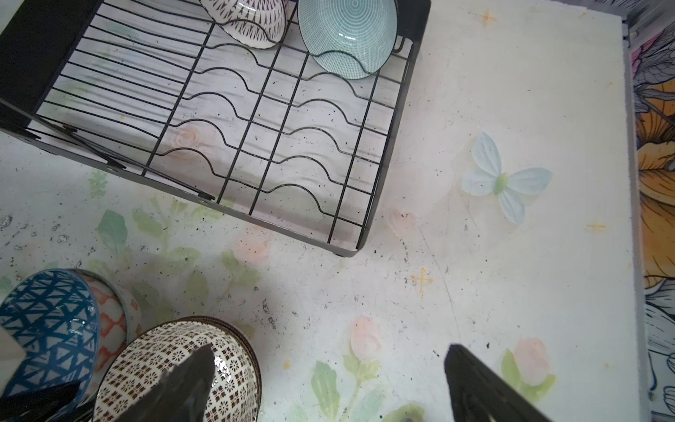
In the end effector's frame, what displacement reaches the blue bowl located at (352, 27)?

29 millimeters right / 155 millimeters up / 279 millimeters forward

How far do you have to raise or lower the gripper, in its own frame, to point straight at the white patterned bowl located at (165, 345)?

68 millimeters down

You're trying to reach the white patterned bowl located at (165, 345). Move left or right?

left

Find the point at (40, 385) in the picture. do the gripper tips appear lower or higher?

higher

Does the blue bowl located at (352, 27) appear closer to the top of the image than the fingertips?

yes

